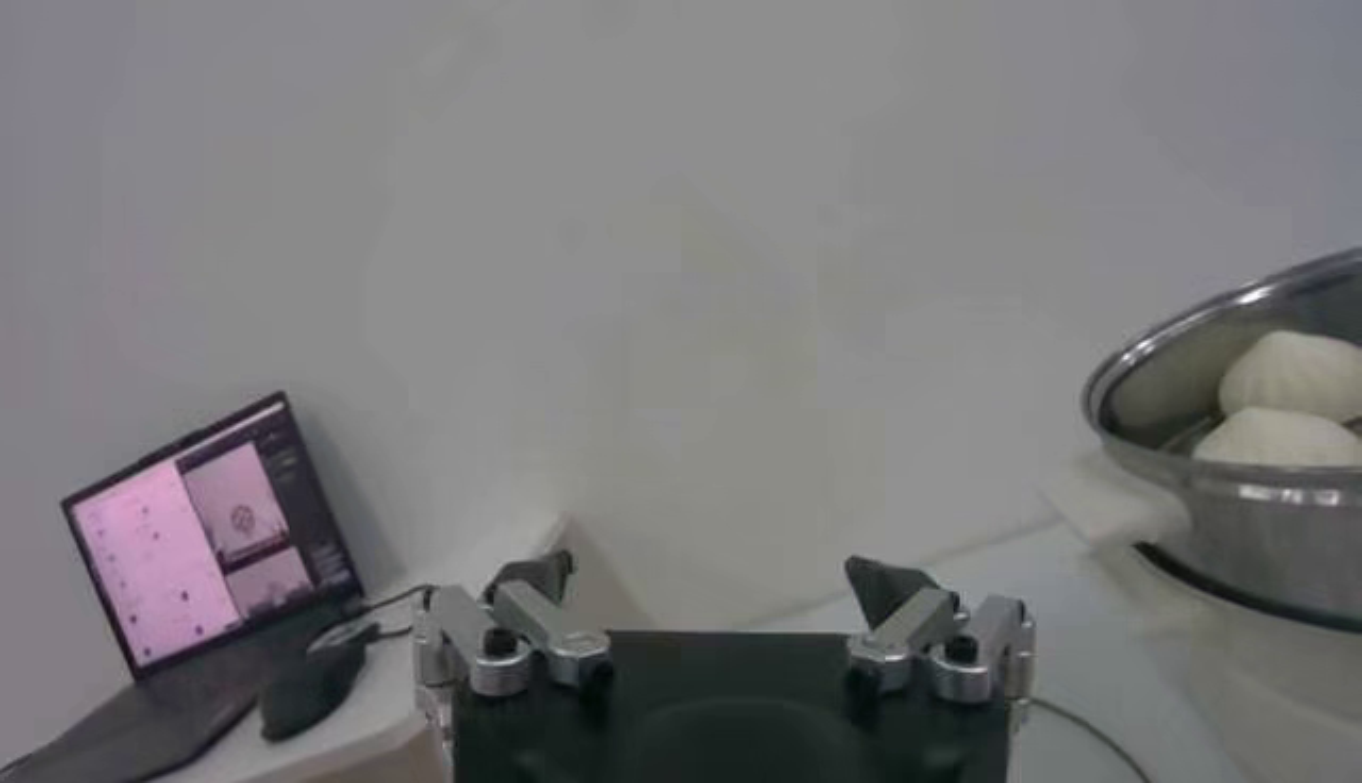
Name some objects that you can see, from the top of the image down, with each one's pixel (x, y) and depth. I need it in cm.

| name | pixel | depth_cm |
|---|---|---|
| white steamed bun | [1284, 371] | 41.0 |
| white steamed bun | [1267, 437] | 34.1 |
| silver metal steamer pot | [1286, 541] | 28.6 |
| black laptop | [213, 558] | 83.1 |
| black computer mouse | [311, 688] | 53.0 |

